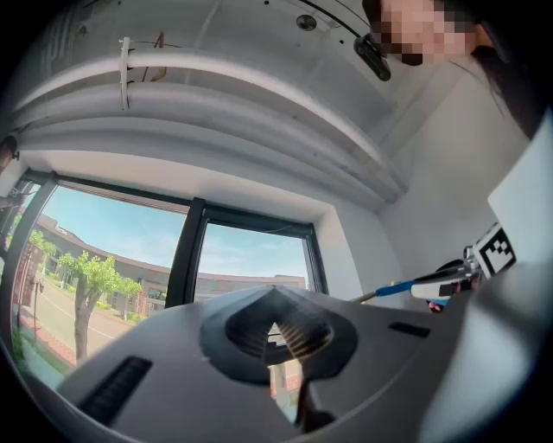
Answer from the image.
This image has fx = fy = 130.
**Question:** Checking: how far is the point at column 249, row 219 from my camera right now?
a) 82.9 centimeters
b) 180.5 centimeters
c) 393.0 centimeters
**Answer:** a

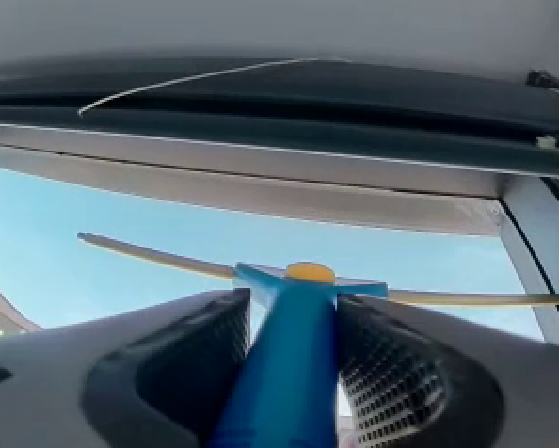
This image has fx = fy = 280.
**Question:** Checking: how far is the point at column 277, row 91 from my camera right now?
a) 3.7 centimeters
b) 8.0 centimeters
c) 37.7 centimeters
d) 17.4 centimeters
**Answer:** d

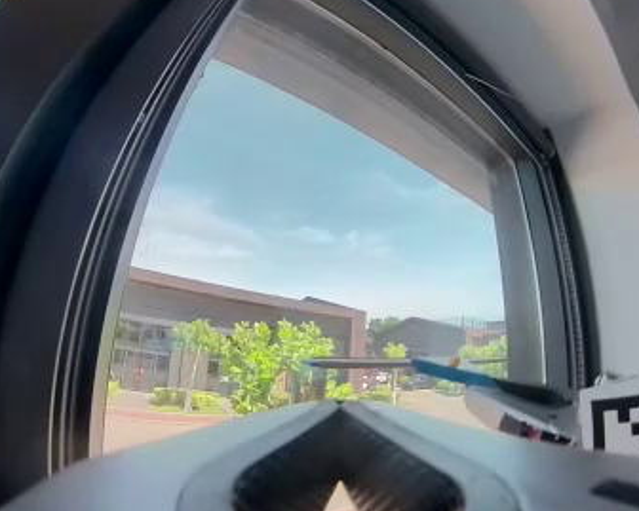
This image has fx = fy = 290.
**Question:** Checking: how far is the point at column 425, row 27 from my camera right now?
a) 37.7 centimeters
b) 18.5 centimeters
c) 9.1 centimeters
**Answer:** a

